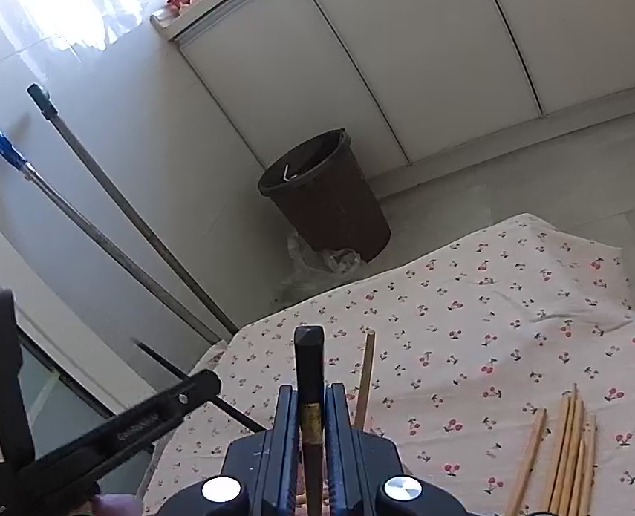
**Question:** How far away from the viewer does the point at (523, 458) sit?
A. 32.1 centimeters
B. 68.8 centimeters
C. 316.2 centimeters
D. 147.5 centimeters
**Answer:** A

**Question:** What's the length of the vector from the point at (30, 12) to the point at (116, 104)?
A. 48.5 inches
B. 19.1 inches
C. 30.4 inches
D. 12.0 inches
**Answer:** D

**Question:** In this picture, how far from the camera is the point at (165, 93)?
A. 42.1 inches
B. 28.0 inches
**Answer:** A

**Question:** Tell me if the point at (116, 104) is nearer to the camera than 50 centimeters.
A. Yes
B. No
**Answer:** B

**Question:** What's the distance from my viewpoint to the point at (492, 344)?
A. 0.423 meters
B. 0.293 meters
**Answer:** A

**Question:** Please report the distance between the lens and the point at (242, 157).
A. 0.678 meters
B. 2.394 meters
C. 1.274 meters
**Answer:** C

